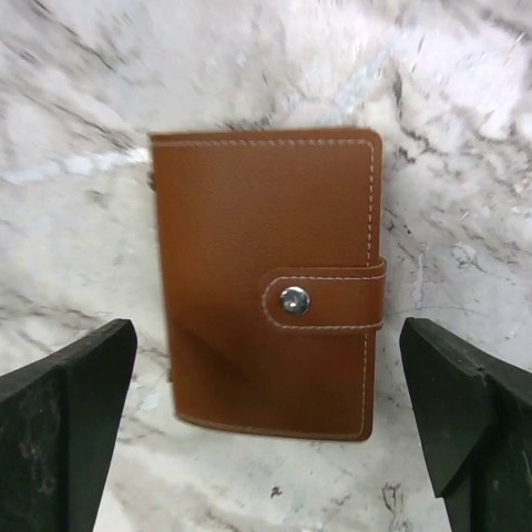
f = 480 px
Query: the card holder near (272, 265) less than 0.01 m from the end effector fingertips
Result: no
